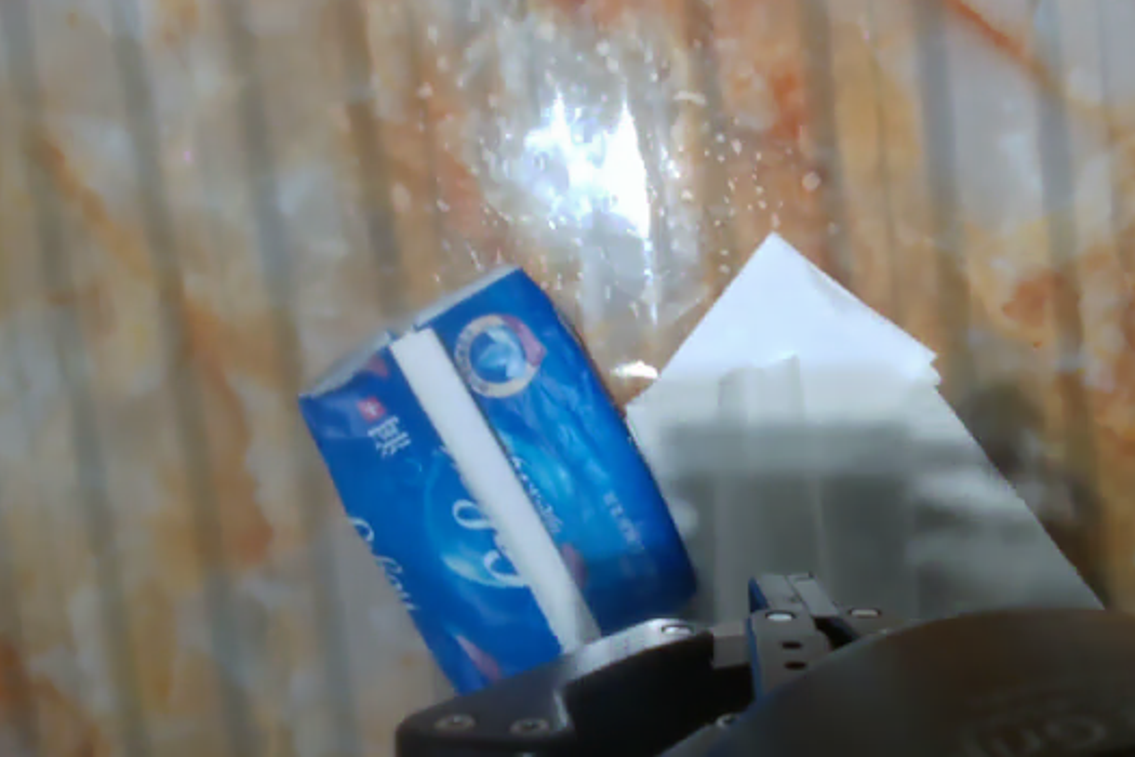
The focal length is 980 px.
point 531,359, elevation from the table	43 millimeters
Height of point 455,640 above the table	47 millimeters
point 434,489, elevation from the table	49 millimeters
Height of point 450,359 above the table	50 millimeters
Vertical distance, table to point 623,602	49 millimeters
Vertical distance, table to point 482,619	51 millimeters
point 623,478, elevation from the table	41 millimeters
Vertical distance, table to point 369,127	0 millimeters
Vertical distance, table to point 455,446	52 millimeters
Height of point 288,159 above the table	0 millimeters
